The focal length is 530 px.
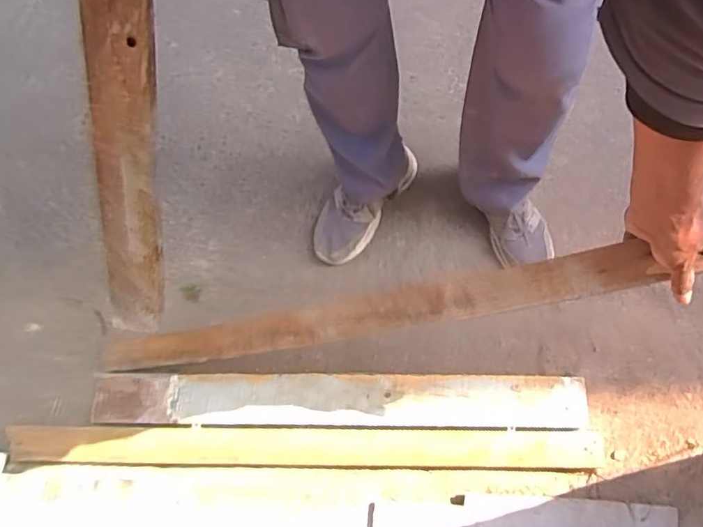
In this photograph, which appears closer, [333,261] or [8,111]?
[333,261]

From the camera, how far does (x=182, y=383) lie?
3.429 feet

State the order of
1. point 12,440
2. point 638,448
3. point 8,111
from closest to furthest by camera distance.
1. point 638,448
2. point 12,440
3. point 8,111

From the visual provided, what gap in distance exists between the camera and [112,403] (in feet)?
3.411

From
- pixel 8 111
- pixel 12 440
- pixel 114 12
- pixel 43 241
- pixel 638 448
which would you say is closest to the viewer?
pixel 114 12

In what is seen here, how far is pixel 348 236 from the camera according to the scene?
1050 millimetres

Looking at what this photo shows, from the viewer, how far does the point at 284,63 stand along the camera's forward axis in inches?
49.42

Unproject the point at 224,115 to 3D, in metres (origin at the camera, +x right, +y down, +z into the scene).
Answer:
(-0.269, -0.320, 1.228)

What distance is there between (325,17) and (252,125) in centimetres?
59.4

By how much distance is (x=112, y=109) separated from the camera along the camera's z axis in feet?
2.132

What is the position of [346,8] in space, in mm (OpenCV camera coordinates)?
(-1, -297, 643)

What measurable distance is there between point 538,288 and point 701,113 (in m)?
0.320

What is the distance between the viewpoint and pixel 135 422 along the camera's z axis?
102.4 cm

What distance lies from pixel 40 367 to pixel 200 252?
377mm

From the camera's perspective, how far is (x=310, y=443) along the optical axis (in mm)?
969

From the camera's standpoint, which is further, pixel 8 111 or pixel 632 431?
pixel 8 111

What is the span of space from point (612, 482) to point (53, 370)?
3.558ft

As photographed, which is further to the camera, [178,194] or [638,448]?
[178,194]

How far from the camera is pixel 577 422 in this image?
2.975ft

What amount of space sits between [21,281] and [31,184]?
0.696ft

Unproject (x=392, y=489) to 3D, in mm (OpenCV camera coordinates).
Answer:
(74, 393, 907)

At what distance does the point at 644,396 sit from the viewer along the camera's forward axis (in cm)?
94.1

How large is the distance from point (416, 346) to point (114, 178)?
0.606 meters
